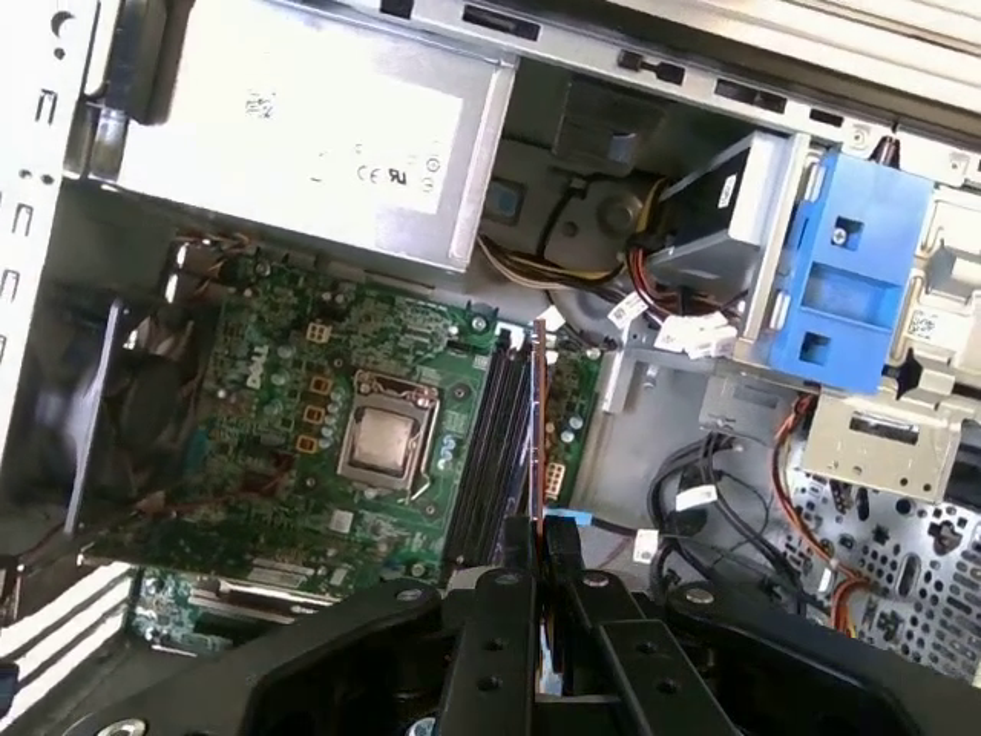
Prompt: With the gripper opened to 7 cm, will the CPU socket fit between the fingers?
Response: yes

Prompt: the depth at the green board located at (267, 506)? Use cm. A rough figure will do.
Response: about 37 cm

